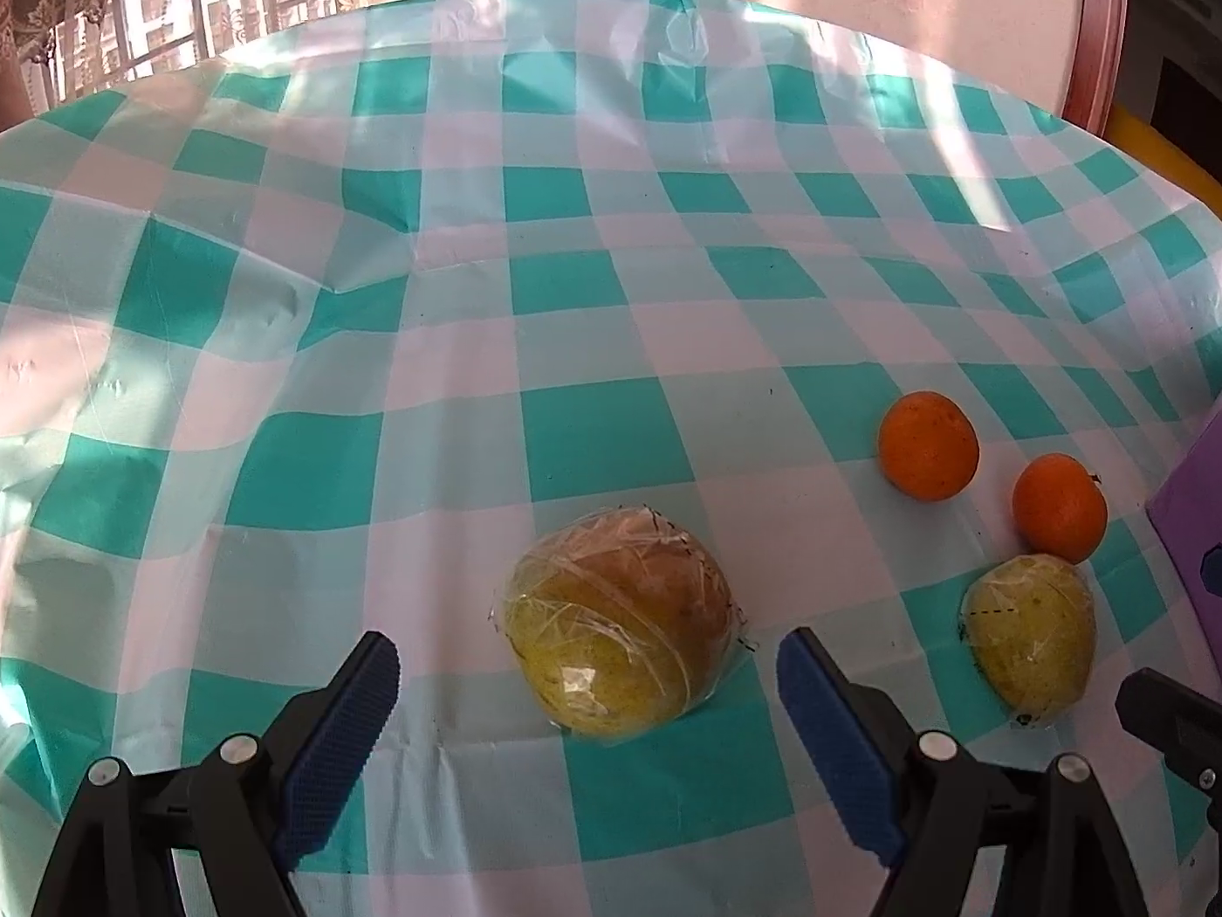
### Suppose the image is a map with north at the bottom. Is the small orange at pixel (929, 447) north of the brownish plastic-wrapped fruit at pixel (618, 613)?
no

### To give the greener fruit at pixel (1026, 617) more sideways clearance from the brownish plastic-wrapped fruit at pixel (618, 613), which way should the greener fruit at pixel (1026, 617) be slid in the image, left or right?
right

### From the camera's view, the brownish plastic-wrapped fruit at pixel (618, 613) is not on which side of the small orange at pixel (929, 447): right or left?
right

